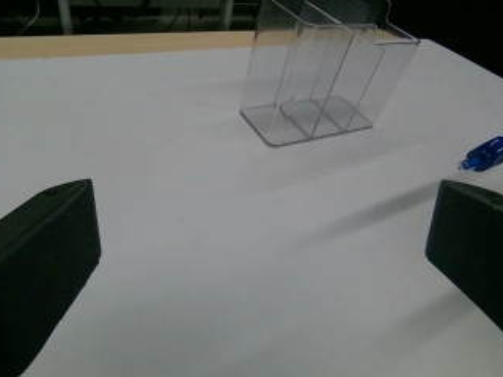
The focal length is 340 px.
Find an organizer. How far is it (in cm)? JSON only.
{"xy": [332, 52], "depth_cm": 24.0}
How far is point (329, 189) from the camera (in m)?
0.261
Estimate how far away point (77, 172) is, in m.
0.229
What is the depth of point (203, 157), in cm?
26.1
